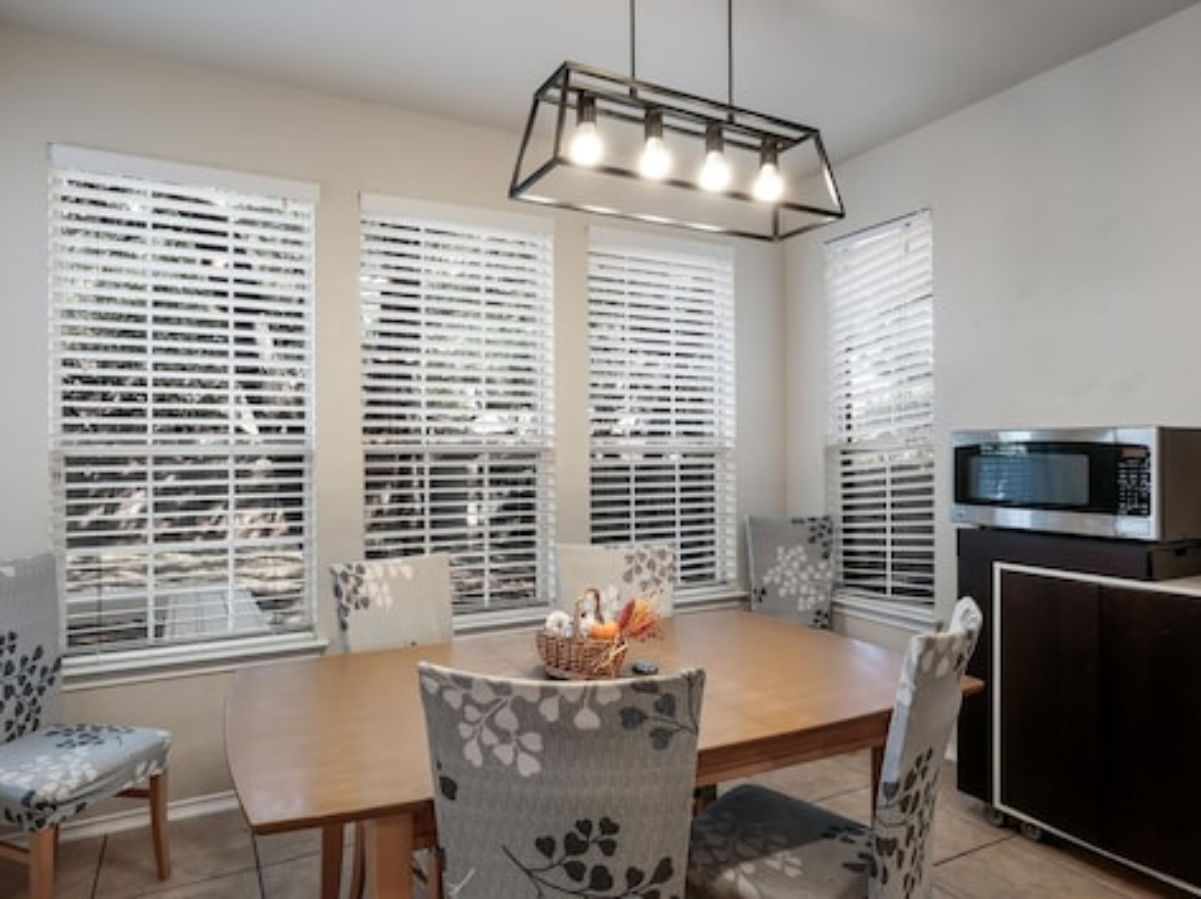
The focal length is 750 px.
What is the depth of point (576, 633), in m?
1.96
